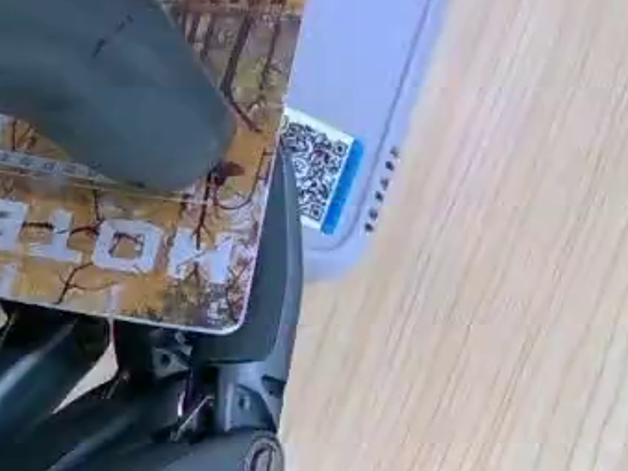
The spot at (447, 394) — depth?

226 mm.

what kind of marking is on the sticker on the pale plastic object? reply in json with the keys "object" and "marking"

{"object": "sticker on the pale plastic object", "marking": "black and white qr code"}

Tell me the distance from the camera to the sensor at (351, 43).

181 mm.

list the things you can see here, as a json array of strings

["dark robotic hand", "card with a tree picture and big white letters", "pale bluish-white plastic object", "sticker with a qr code", "light wood-grain surface"]

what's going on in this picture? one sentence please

a dark robotic hand is holding a brownish printed card over a light wood-grain surface, with a pale plastic object lying partly behind it.

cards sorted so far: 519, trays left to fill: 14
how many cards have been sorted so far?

519 cards

